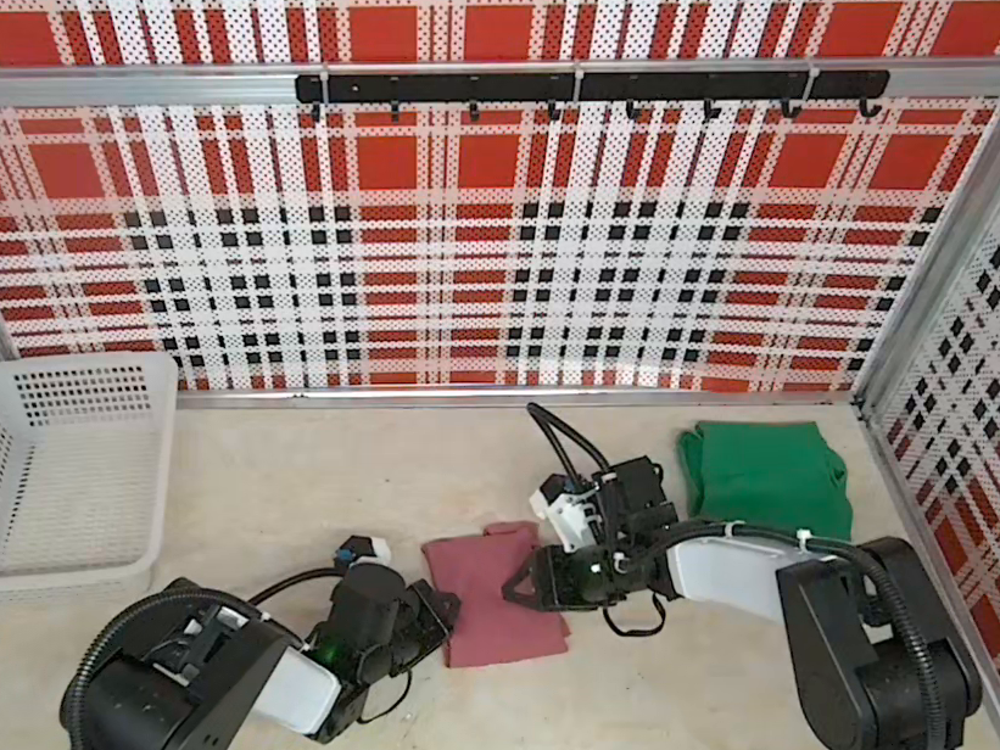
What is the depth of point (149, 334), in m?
1.207
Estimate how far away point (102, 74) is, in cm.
91.7
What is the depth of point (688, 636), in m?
0.999
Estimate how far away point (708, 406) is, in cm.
126.3
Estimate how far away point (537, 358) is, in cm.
126.8
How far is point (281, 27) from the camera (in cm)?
88.6
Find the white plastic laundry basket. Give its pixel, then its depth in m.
(49, 477), 1.150 m
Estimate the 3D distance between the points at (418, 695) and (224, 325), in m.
0.570
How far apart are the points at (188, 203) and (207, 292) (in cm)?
13.4
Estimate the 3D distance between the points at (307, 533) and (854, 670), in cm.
68.1
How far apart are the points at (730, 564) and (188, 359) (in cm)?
83.2
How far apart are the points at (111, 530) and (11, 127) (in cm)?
46.5
